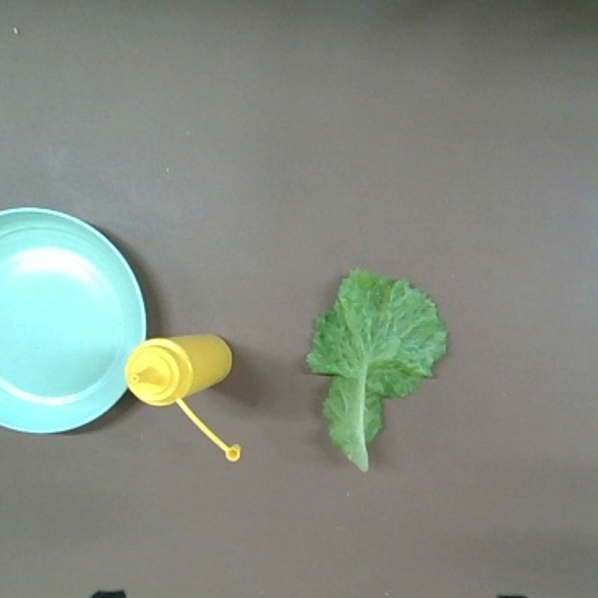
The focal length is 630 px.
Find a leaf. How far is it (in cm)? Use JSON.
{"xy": [381, 339], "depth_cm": 55.2}
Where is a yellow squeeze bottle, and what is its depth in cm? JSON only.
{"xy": [169, 370], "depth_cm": 42.4}
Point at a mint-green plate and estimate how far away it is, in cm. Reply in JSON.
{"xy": [33, 305], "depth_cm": 56.6}
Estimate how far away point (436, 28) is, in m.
0.54
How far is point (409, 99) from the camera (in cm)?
54.7
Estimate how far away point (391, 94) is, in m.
0.55
